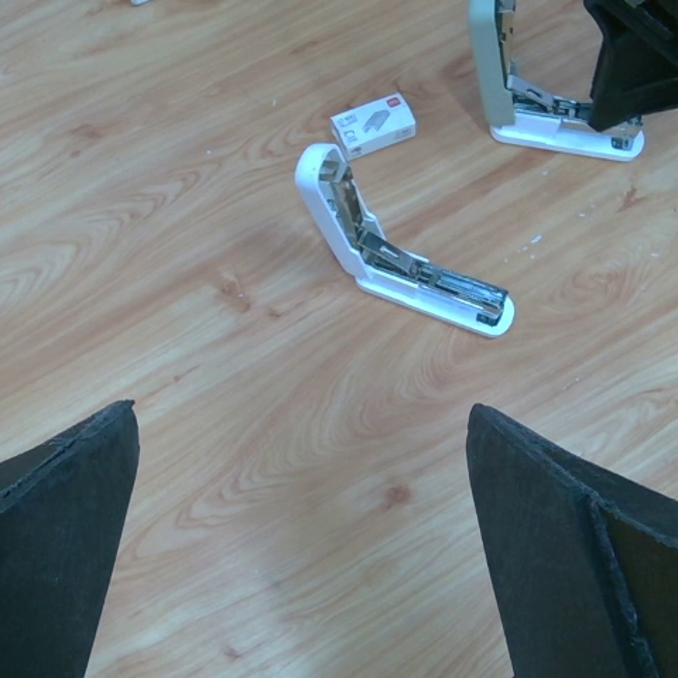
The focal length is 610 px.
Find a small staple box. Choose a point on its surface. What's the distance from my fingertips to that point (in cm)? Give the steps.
Where the fingertips would meet: pixel (300, 416), depth: about 14.9 cm
Small staple box: pixel (372, 126), depth: about 43.4 cm
Ahead = object depth - fingertip depth = 43.4 - 14.9 = 28.5 cm
Right of the fingertips: about 4.8 cm
Down from the fingertips: about -17.3 cm
Straight-line distance = sqrt(ahead^2 + right^2 + down^2) = sqrt(28.5^2 + 4.8^2 + (-17.3)^2) = 33.7 cm
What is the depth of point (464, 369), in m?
0.391
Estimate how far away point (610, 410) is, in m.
0.378
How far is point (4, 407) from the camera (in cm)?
40.0
